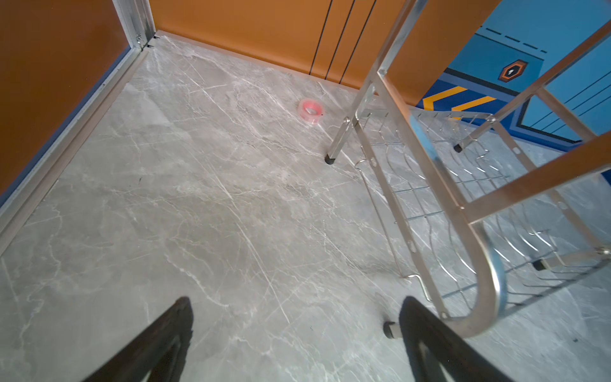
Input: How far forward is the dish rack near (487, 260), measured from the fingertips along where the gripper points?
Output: I'd say 4.3 centimeters.
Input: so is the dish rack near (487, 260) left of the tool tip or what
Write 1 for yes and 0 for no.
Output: 0
